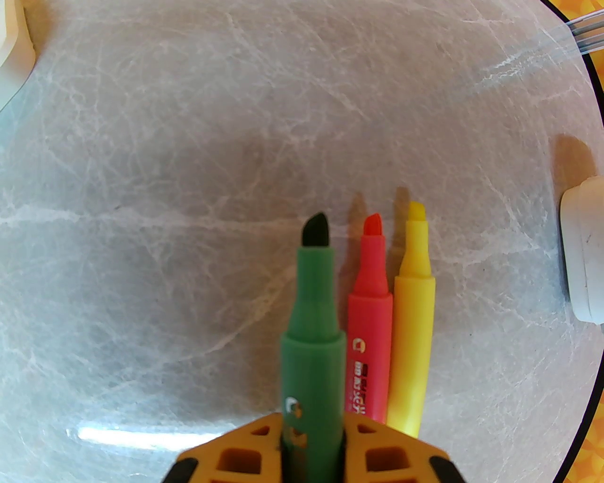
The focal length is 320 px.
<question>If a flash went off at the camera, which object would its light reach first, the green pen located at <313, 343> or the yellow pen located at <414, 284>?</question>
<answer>the green pen</answer>
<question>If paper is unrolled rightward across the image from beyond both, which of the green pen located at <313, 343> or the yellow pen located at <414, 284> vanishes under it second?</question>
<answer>the yellow pen</answer>
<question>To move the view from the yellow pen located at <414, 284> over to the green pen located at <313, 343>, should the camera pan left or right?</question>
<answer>left</answer>
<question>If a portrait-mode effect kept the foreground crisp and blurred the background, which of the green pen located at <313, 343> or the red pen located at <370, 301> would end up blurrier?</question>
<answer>the red pen</answer>
